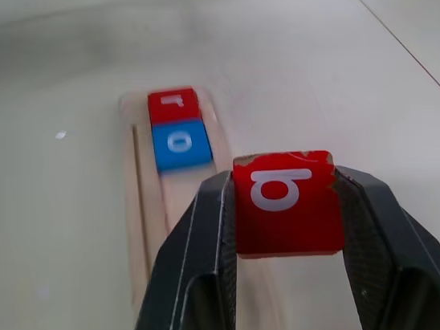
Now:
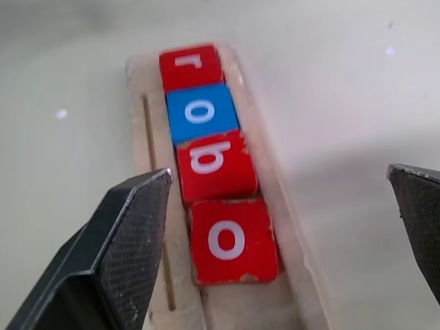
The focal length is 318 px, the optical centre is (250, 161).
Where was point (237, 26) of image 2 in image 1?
[213, 73]
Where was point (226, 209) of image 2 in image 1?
hidden
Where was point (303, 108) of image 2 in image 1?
[264, 143]
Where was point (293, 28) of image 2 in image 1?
[259, 77]
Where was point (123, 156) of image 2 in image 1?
[114, 177]
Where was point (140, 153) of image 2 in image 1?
[129, 175]
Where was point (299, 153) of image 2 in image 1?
hidden
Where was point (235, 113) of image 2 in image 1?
[209, 145]
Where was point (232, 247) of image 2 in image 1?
hidden
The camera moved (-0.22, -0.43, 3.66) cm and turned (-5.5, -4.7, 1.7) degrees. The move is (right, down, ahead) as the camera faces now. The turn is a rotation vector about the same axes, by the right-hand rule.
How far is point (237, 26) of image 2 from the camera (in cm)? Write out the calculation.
Same point in image 1: (213, 73)
Lens distortion: small
Without the rotation = (213, 73) rotated by (5.5, 4.7, -1.7) degrees = (235, 41)
Shift in y = 41 - 26 = 15 px
Pixels from centre = 41 - 161 = -120 px
Depth = (focal length * move down - pixels from centre * move ahead) / shift = (318 * (-0.43) - (-120) * 3.66) / 15 = (-136.74 - (-439.2)) / 15 = 302.46 / 15 = 20.2 cm
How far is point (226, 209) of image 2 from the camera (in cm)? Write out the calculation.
Same point in image 1: hidden, so can't triangulate
Depth ≈ 12.5 cm
